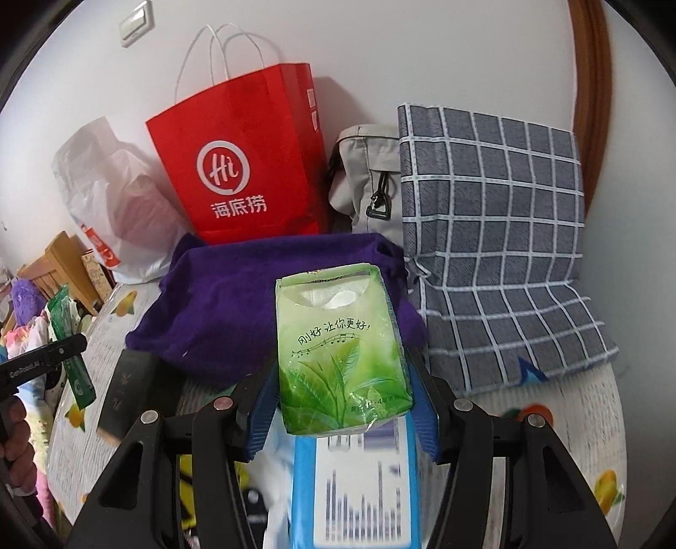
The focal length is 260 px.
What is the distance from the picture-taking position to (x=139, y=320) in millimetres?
345

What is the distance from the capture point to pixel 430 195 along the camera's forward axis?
9.55 inches

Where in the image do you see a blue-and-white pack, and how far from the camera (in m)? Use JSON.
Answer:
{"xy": [359, 485], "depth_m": 0.136}

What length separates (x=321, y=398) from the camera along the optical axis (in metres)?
0.095

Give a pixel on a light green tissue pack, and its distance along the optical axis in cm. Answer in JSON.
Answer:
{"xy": [340, 350], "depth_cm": 10.3}

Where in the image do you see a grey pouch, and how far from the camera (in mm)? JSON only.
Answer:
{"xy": [367, 176], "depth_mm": 320}

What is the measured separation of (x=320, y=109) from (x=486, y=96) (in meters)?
0.276

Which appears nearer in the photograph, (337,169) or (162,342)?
(162,342)

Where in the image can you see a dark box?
[127, 393]

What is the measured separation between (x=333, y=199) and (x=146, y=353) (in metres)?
0.316

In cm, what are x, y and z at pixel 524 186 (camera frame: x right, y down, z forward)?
(21.2, -11.9, 23.4)

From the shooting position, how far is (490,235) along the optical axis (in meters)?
0.259

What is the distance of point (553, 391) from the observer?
195mm

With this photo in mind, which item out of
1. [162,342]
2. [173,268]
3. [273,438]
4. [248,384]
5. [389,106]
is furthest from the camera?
[173,268]

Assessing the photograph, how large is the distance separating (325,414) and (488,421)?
0.060 metres

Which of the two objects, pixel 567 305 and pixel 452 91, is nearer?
pixel 567 305

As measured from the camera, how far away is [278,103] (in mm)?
239

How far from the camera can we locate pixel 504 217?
0.250 meters

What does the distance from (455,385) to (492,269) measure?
15.2cm

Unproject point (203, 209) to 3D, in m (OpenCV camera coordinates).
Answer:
(-0.223, -0.124, 0.358)

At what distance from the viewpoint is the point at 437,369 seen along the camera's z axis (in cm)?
21.9

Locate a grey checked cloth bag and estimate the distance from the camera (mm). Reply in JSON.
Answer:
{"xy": [493, 237], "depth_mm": 260}
